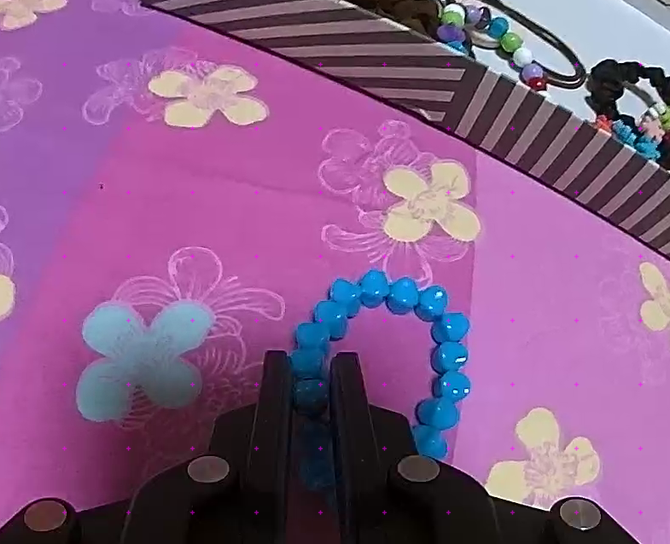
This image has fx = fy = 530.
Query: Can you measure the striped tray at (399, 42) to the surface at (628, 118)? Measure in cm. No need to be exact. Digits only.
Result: 12
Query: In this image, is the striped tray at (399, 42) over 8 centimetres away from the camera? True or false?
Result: true
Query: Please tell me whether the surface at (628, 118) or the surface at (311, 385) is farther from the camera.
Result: surface at (628, 118)
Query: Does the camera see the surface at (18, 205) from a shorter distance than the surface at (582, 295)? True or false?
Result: true
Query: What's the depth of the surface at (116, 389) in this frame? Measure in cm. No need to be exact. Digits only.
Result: 13
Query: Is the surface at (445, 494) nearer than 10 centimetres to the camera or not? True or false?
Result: true
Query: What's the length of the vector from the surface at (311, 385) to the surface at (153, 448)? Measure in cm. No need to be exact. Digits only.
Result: 4
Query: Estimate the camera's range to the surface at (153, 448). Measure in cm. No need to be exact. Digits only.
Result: 13
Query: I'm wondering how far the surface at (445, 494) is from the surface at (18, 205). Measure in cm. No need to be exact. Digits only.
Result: 15
